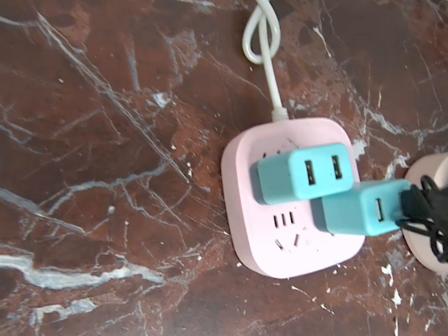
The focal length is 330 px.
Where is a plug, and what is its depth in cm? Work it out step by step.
Position in the image: (308, 172)
Opposite edges: (258, 181), (351, 166)
Span in pixels = √((351 − 258)² + (181 − 166)²) = 94 px
Actual span ≈ 5.1 cm
Distance = focal length × actual span ÷ span in pixels = 330 × 5.1 ÷ 94 = 17.9 cm
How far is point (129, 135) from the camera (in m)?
0.22
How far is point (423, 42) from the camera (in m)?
0.32
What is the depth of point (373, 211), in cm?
18.3
